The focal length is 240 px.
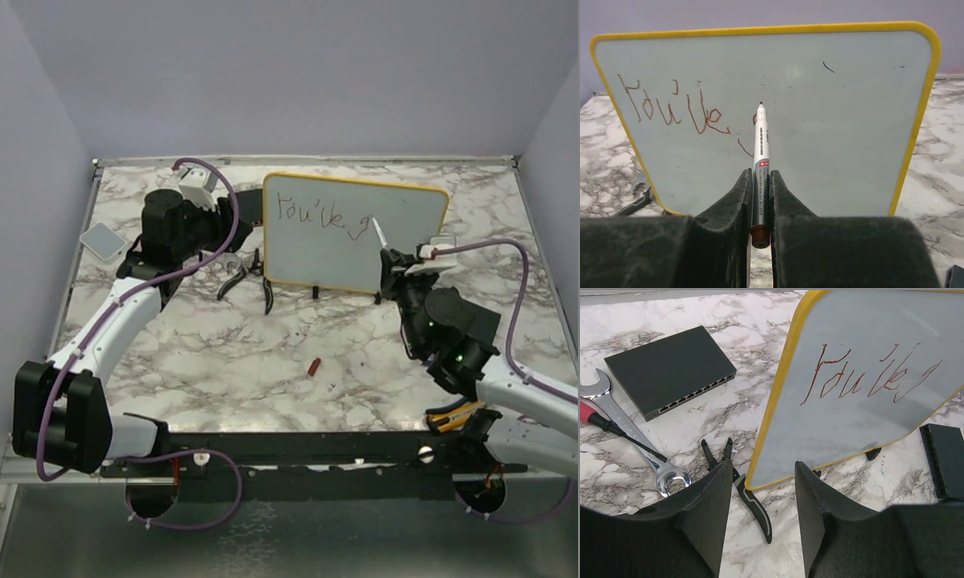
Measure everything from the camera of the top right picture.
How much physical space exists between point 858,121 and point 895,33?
75 mm

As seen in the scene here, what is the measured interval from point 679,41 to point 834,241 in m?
0.248

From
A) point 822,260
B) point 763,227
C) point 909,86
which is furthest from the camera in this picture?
point 909,86

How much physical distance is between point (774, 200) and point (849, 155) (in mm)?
160

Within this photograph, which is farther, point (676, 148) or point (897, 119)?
point (676, 148)

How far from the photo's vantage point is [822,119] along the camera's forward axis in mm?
225

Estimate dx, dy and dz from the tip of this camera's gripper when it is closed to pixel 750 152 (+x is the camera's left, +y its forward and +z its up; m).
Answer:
(0.021, 0.124, 0.012)

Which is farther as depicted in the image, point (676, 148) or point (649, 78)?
point (676, 148)

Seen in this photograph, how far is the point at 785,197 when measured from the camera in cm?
9.9

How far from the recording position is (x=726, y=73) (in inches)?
9.08

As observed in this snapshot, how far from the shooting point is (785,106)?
0.229m

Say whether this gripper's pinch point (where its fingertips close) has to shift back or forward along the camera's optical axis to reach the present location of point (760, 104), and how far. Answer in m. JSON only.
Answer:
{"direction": "forward", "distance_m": 0.066}

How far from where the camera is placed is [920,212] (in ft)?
1.166

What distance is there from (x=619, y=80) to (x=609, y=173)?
0.316m

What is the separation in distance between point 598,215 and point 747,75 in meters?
0.418

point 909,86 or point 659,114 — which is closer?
point 909,86

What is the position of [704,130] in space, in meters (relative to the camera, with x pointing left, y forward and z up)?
(0.081, 0.277, 0.018)

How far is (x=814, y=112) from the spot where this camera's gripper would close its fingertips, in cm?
10.1

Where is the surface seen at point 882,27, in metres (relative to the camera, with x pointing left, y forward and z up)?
(-0.081, 0.173, 0.088)

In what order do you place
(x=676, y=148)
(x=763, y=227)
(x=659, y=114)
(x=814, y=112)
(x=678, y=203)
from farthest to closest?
(x=678, y=203) → (x=676, y=148) → (x=659, y=114) → (x=814, y=112) → (x=763, y=227)

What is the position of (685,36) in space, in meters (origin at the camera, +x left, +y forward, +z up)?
(0.084, 0.221, 0.104)

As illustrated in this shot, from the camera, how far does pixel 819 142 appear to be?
0.783 feet

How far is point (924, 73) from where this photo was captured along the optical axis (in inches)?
7.11

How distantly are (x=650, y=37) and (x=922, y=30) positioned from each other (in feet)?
0.790

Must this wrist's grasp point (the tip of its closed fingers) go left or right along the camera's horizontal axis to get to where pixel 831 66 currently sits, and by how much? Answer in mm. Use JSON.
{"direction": "right", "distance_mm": 55}

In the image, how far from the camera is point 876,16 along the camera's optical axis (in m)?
0.499

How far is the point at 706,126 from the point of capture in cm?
27.3
